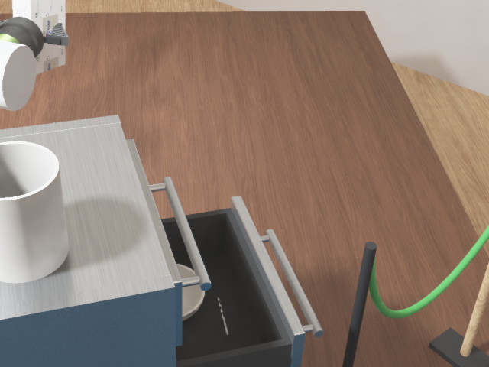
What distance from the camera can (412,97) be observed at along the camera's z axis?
345.6 cm

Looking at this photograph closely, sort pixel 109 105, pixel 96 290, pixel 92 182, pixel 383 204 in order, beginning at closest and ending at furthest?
pixel 96 290, pixel 92 182, pixel 383 204, pixel 109 105

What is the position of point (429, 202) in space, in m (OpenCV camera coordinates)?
(0.375, 0.040, 1.635)

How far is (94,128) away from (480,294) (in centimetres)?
67.5

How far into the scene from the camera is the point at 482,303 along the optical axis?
1.23m

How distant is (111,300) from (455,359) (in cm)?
80.2

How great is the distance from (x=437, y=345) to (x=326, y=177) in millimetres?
481

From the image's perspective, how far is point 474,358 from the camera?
1302mm

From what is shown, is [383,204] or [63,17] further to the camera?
[383,204]

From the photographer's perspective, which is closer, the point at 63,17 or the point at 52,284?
the point at 52,284

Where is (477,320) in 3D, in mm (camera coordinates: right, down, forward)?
(363, 213, 1251)

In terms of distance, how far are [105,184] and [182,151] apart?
0.96 metres

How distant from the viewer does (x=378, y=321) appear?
1.38m

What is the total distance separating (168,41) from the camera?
2117mm

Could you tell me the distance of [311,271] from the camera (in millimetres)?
1463

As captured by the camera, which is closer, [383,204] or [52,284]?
[52,284]

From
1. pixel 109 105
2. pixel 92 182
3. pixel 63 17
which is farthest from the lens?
pixel 109 105

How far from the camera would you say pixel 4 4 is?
396.2 cm

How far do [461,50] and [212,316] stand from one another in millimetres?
2812

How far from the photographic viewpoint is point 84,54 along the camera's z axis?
2.04 m

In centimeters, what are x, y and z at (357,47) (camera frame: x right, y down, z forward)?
(30.1, -36.0, 213.8)

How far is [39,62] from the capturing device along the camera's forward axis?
143.3 cm

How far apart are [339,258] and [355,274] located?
0.05m
